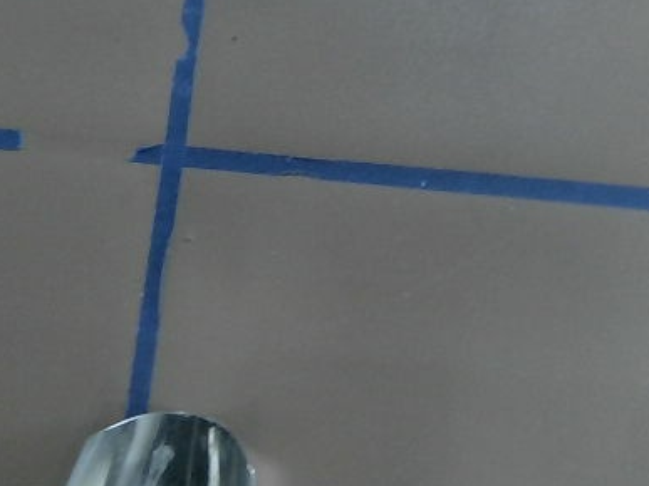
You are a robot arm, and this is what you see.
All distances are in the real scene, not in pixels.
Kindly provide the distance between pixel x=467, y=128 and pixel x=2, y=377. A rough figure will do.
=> approximately 236 millimeters
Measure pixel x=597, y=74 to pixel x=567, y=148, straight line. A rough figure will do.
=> approximately 36 millimeters
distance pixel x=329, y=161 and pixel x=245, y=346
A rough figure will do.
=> approximately 90 millimeters
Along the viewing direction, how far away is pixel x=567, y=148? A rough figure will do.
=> approximately 340 millimeters
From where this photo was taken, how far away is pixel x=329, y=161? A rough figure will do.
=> approximately 349 millimeters
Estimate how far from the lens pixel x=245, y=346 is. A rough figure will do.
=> approximately 343 millimeters
